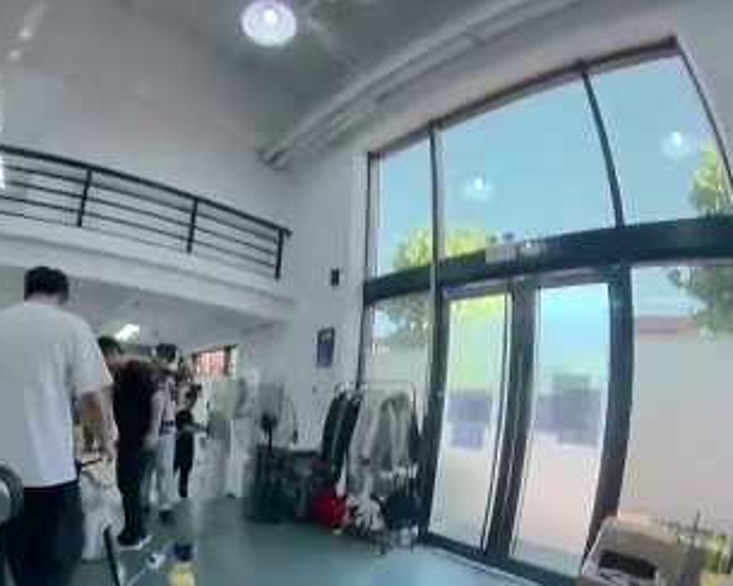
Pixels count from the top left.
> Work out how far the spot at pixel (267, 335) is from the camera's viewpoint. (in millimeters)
Roughly 5865 millimeters.
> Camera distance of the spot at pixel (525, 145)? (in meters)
About 4.261 meters.
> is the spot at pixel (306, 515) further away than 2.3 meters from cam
Yes.
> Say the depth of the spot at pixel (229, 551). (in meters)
That's 2.546 meters.
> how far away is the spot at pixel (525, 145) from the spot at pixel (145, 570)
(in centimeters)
Around 552.1 centimeters, point to point.
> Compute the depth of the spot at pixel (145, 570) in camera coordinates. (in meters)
1.731 meters from the camera.
